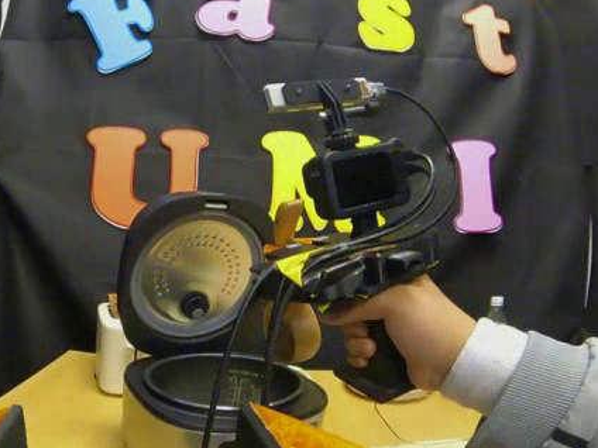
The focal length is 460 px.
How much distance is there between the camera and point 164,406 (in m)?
0.40

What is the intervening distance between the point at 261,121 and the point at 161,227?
733 millimetres

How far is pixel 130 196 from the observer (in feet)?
3.42

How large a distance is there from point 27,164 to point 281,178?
2.158ft

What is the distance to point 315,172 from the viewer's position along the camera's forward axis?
327 mm

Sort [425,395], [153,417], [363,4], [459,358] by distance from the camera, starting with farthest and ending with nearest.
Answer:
[363,4], [425,395], [153,417], [459,358]

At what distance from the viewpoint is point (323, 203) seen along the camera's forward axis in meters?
0.33

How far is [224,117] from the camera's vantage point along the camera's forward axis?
1138 millimetres

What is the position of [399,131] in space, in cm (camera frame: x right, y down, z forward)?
(30.1, -29.0, 124.3)

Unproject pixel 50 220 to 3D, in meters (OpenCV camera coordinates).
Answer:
(-0.595, -0.010, 0.961)

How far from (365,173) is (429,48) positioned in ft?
3.77

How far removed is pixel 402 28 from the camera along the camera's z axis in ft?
4.07

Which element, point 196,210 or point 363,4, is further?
point 363,4

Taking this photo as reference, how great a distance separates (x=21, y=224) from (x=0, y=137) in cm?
27.0

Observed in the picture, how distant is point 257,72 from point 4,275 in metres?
0.91

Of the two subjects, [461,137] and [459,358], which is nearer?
[459,358]

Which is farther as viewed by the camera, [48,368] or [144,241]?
[48,368]

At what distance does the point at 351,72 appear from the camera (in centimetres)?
121.8

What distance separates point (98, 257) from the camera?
998 mm

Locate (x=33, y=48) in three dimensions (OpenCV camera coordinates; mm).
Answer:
(-686, -560, 976)

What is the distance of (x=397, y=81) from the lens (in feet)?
4.08

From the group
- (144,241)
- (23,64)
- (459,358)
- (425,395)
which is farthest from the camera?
(23,64)

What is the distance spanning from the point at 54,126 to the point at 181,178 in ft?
1.20
